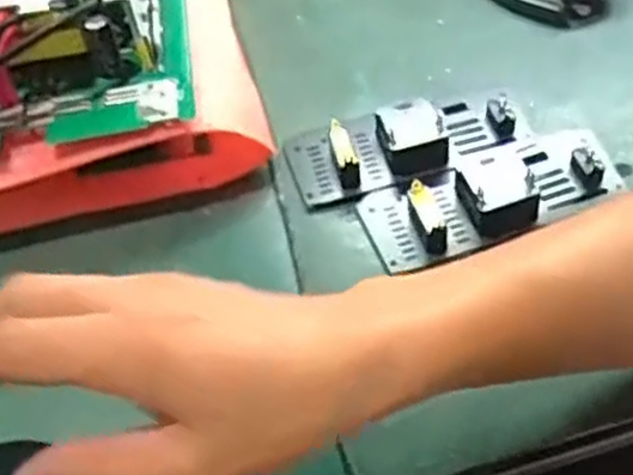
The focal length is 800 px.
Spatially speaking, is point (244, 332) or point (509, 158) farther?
point (509, 158)

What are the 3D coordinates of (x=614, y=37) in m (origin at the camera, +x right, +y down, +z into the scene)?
(0.200, -0.133, 0.516)

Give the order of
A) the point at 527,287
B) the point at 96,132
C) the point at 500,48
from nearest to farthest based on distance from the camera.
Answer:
1. the point at 527,287
2. the point at 96,132
3. the point at 500,48

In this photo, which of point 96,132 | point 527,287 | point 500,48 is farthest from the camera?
point 500,48

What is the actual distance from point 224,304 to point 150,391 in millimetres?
39

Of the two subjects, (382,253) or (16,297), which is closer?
(16,297)

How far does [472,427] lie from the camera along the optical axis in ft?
1.218

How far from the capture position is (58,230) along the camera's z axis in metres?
0.465

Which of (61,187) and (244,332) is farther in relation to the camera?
(61,187)

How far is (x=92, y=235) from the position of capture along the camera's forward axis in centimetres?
46.1

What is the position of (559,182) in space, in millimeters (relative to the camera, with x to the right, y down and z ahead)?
(137, -31, 441)

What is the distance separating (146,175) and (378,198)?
14.0 centimetres

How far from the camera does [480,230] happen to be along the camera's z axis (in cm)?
42.7

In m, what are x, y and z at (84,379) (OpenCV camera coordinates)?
(-0.072, 0.044, 0.255)

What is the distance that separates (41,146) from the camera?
430 mm

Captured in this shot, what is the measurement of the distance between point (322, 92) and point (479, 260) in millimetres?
234

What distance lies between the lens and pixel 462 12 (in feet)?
1.756

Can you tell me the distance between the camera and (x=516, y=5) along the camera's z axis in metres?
0.529

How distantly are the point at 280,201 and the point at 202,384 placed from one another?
0.694ft

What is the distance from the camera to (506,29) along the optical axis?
525mm

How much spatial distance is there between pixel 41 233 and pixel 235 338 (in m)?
0.242

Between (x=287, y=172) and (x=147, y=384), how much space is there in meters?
0.228

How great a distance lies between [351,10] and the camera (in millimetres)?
546
